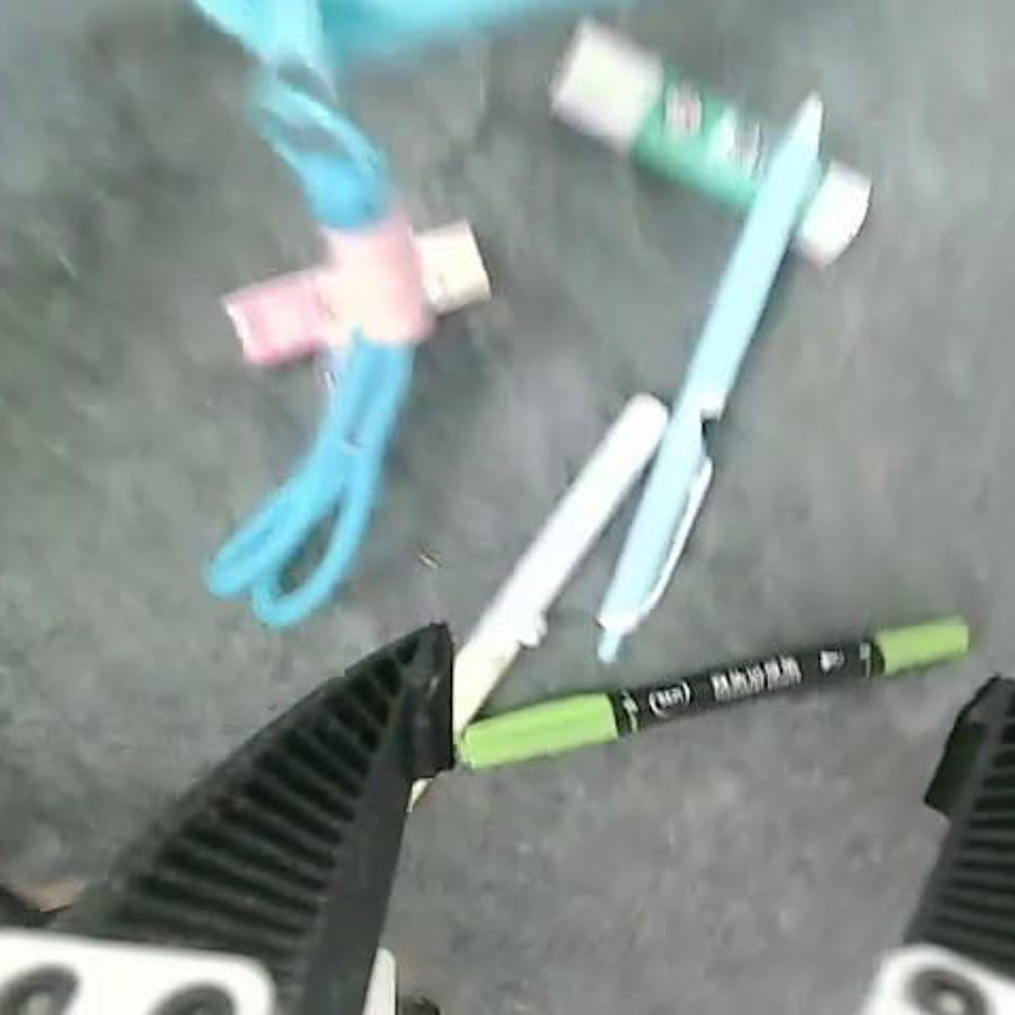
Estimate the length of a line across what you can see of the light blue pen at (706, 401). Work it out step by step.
True size ~ 15.5 cm
Opposite edges: (614, 659), (816, 98)
Apparent size = sqrt((816 - 614)**2 + (659 - 98)**2) = 596 px
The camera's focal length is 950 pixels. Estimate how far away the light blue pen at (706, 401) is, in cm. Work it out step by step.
Depth = focal length * true size / apparent size = 950 * 15.5 / 596 = 24.7 cm
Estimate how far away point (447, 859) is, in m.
0.26
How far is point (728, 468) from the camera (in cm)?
25.4
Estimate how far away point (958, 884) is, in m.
0.09
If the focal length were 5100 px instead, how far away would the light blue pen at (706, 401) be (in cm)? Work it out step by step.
Depth = focal length * true size / apparent size = 5100 * 15.5 / 596 = 132.6 cm
